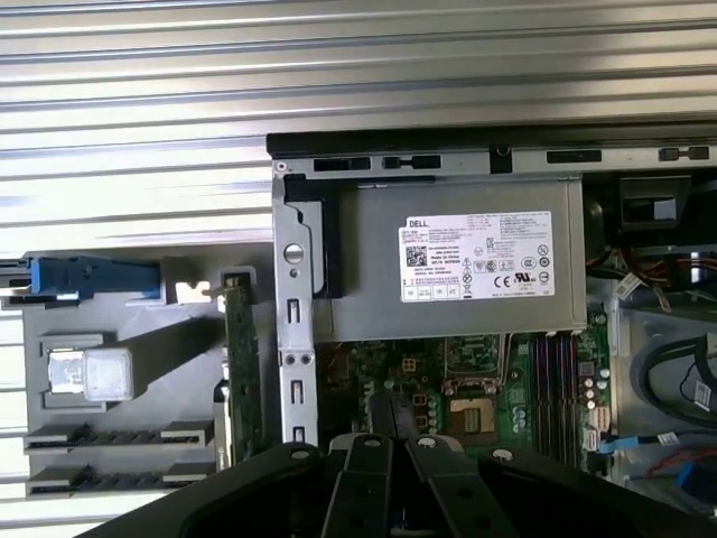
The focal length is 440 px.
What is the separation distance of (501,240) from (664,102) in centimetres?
27.1

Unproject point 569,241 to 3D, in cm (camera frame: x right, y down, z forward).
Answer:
(10.6, -1.6, 22.2)

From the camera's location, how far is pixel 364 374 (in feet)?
1.194

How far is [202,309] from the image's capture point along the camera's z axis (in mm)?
372

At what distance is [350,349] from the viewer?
0.363 meters

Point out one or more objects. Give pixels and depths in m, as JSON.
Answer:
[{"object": "ram", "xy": [240, 363], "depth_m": 0.315}, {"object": "power supply", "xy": [448, 269], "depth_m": 0.221}, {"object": "holder", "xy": [112, 438], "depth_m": 0.362}, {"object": "motherboard", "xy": [426, 377], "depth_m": 0.363}]

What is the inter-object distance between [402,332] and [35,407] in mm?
342

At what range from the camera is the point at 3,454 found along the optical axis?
0.378 m

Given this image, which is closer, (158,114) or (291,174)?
(291,174)

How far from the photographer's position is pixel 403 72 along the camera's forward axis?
0.374m

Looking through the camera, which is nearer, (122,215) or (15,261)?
(15,261)

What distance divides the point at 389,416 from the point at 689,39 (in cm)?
42.4

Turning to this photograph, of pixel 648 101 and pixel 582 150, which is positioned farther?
pixel 648 101

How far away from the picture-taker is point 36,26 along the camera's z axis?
374 millimetres

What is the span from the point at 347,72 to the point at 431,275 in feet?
0.770

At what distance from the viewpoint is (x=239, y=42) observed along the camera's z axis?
0.374 m

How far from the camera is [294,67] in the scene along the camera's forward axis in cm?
37.5

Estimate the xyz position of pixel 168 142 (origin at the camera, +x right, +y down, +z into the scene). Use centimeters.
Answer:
(-16.3, -11.1, 37.6)
